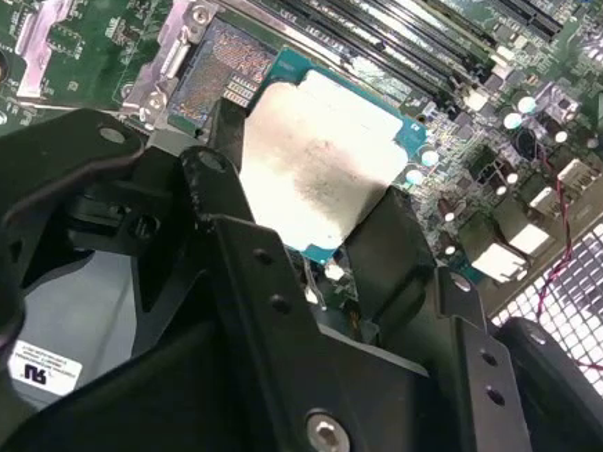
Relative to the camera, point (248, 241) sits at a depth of 8.8 cm.
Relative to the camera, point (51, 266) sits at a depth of 9.5 cm.
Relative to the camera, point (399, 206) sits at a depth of 14.5 cm.
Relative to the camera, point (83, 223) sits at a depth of 9.8 cm.
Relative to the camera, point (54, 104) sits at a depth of 25.8 cm.
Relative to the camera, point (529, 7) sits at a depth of 22.7 cm.
